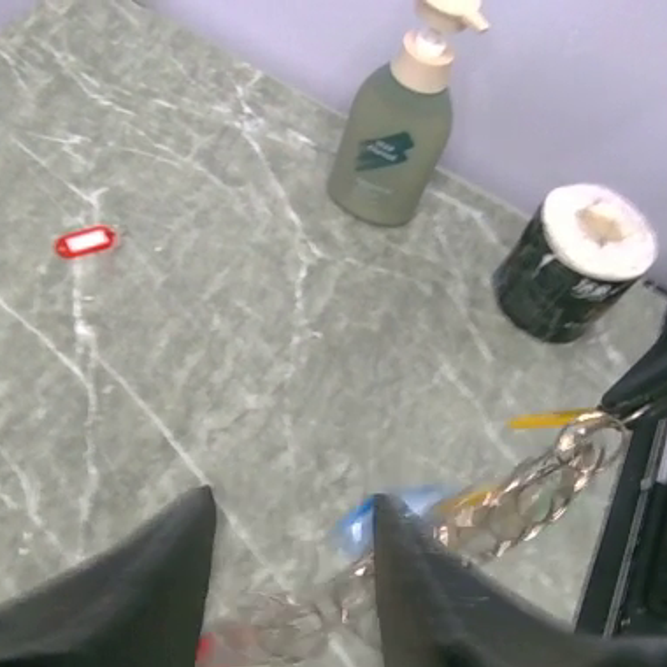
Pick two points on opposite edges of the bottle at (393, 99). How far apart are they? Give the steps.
True size ≈ 8.1 cm
Edge pixels: (360, 88), (452, 121)
Size in the image = √((452 - 360)² + (121 - 88)²) = 98 px
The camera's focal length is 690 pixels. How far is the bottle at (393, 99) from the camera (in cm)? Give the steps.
Distance = focal length × true size / size in the image = 690 × 8.1 / 98 = 57.0 cm
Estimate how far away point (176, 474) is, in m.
0.49
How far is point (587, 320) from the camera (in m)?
0.60
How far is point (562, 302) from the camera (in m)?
0.58
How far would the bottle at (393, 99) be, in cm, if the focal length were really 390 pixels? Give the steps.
Distance = focal length × true size / size in the image = 390 × 8.1 / 98 = 32.2 cm
